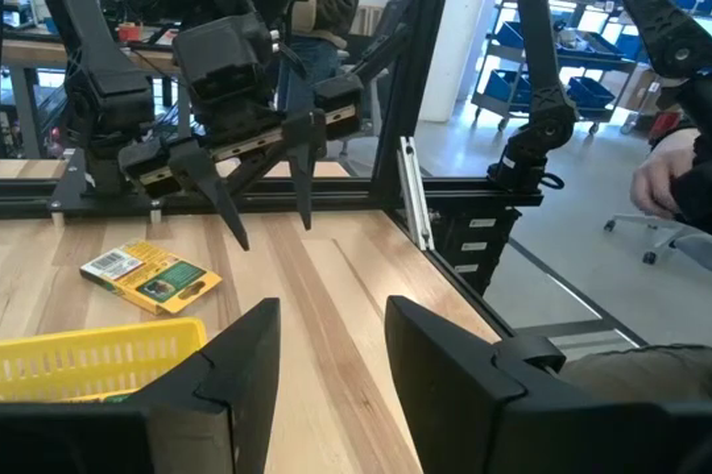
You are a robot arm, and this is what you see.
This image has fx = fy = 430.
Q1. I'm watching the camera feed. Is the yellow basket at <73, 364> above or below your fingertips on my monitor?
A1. Below

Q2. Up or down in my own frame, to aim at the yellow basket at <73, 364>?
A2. Down

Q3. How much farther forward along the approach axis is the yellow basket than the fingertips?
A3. Around 13.1 cm

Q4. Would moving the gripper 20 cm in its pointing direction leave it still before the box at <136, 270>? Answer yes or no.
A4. Yes

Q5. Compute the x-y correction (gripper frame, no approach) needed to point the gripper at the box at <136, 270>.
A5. 16.8 cm left, then 11.1 cm down

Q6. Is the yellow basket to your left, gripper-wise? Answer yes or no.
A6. Yes

